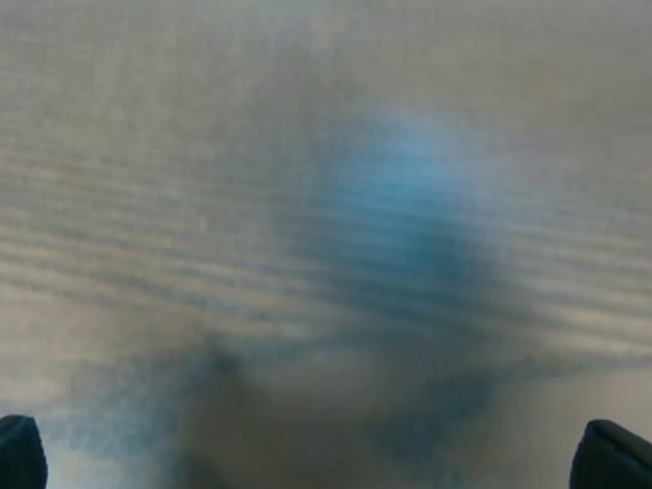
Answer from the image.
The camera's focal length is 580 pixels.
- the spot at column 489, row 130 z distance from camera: 24 cm
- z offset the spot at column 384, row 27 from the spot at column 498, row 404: 6 cm
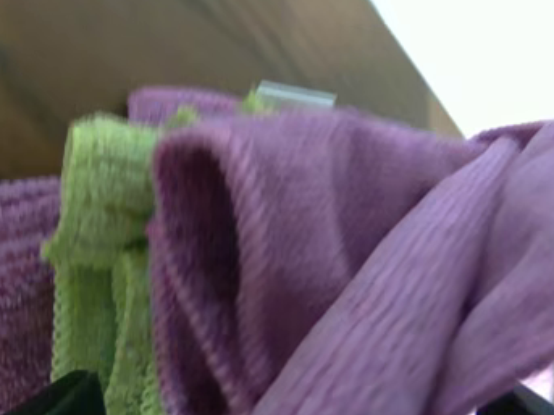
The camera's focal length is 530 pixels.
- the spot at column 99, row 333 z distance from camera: 11 cm
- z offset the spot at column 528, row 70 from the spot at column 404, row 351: 20 cm
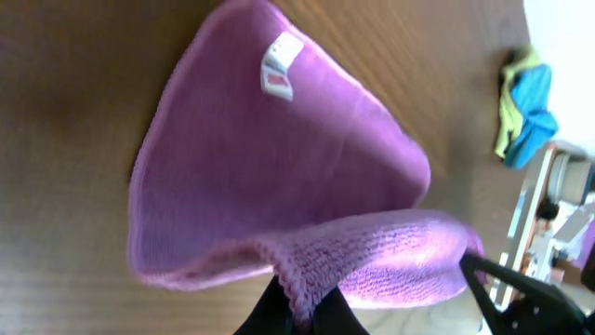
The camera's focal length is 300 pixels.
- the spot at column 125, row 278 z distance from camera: 15 cm
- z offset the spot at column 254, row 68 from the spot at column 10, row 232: 5 cm
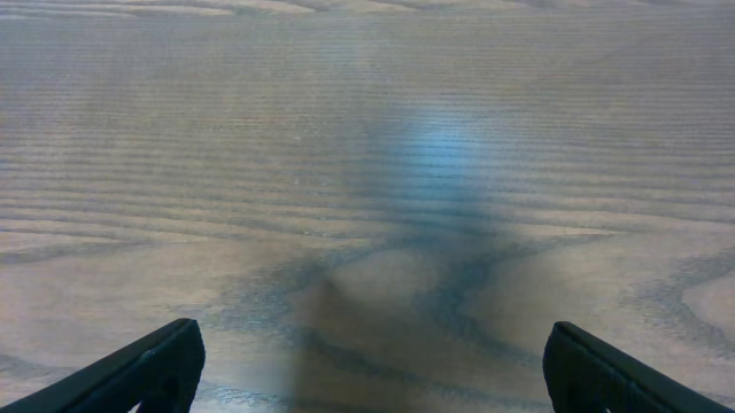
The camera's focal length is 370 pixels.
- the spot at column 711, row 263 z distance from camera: 19 cm
